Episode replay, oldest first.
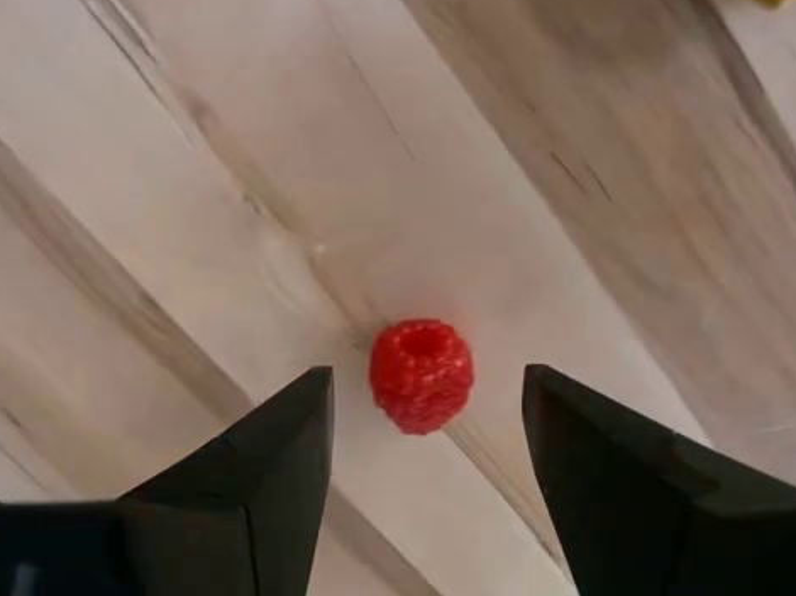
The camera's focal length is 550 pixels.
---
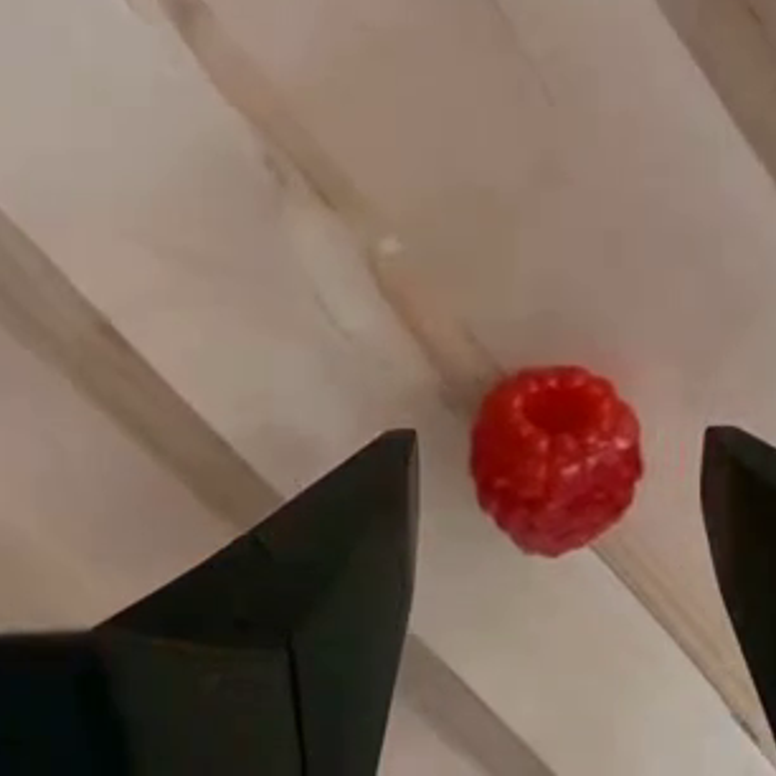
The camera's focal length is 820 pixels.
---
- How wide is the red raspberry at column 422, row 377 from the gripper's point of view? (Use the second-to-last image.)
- 2.4cm.
